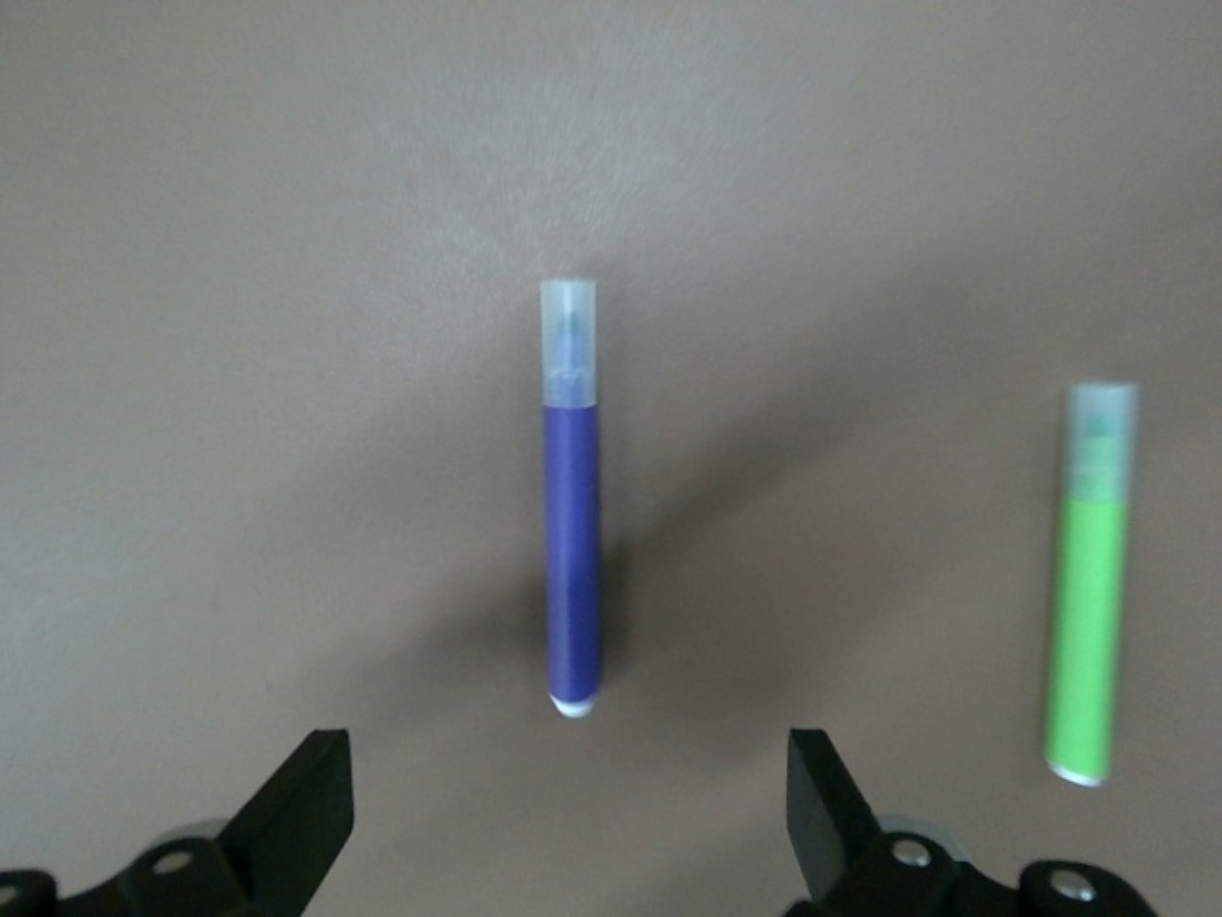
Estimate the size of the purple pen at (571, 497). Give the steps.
Real size ~ 13.5 cm
Opposite edges: (567, 279), (576, 717)
Size in pixels = sqrt((576 - 567)**2 + (717 - 279)**2) = 438 px
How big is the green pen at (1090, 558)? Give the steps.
Real size ~ 13.0 cm
Opposite edges: (1073, 783), (1104, 383)
Size in pixels = sqrt((1104 - 1073)**2 + (783 - 383)**2) = 401 px
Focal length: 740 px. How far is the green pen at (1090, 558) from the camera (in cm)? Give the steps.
Distance from the camera = focal length * real size / size in pixels = 740 * 13.0 / 401 = 24.0 cm
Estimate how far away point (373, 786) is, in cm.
24.4
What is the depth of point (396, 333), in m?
0.212
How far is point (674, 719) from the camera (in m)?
0.240
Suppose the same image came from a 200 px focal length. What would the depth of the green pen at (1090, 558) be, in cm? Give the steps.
Distance from the camera = focal length * real size / size in pixels = 200 * 13.0 / 401 = 6.5 cm
